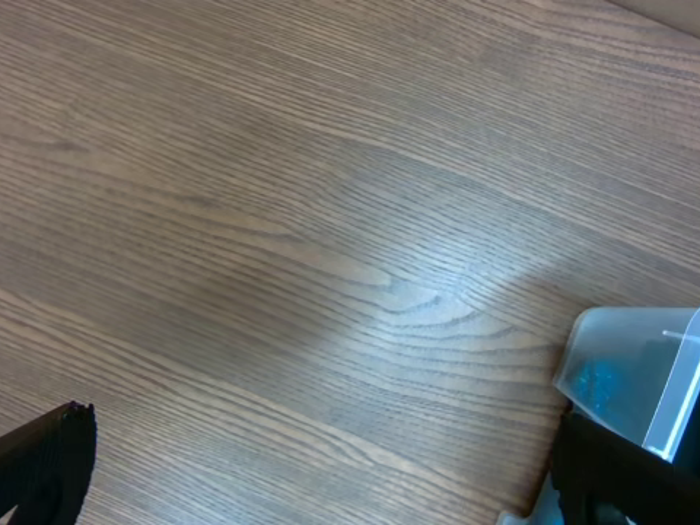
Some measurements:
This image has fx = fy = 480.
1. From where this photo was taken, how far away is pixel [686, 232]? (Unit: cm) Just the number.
37.1
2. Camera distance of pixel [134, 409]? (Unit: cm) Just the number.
34.8
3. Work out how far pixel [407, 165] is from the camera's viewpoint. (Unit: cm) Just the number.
35.9
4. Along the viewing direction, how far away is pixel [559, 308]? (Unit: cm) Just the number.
36.6
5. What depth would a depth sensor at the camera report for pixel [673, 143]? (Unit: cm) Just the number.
37.0
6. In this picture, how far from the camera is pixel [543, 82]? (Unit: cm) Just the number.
36.4
